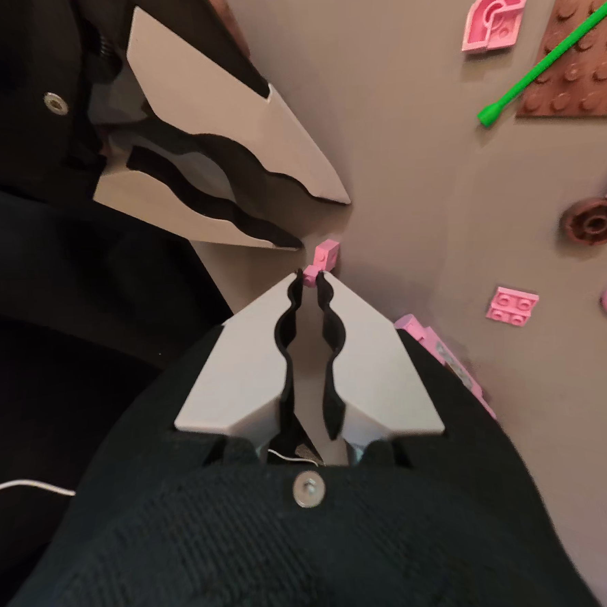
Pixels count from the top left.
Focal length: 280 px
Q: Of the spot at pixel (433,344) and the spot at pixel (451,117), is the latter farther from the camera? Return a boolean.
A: False
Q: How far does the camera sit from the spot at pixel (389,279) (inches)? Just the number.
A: 6.2
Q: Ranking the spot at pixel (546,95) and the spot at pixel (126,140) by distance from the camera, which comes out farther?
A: spot at pixel (126,140)
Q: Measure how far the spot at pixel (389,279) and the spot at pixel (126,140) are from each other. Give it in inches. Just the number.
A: 5.7
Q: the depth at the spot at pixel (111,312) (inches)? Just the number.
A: 8.1
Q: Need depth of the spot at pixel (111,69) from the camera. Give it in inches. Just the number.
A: 3.4
